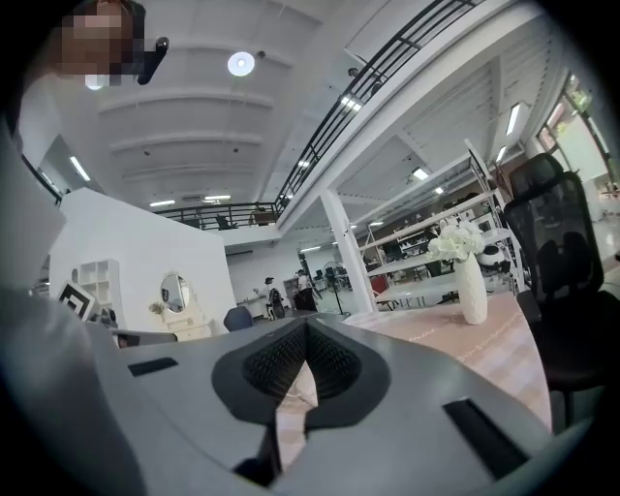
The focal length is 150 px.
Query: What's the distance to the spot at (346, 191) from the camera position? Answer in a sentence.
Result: The z-distance from the camera to the spot at (346, 191) is 331 centimeters.
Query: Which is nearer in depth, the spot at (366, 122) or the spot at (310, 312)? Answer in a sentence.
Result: Between the spot at (366, 122) and the spot at (310, 312), the one closer to the camera is the spot at (366, 122).
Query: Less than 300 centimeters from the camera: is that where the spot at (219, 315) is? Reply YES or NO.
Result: YES
